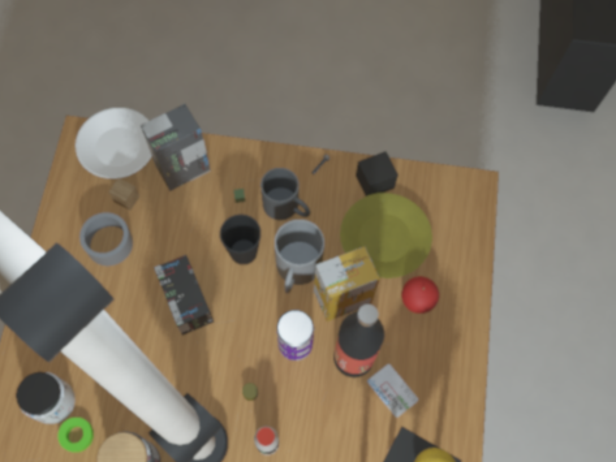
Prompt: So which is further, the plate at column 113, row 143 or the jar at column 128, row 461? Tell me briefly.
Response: The plate is deeper.

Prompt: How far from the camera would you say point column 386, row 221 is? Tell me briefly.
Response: Around 1.51 m.

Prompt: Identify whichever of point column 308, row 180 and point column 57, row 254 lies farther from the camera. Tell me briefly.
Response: The farther one is point column 308, row 180.

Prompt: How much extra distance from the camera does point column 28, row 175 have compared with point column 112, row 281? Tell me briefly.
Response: Point column 28, row 175 is farther by 1.01 m.

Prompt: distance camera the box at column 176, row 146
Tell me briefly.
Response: The depth is 1.40 m.

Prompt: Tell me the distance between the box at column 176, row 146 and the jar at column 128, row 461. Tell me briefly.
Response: Straight line: 0.57 m.

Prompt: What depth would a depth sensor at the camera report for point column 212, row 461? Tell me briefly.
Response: 1.30 m, roughly.

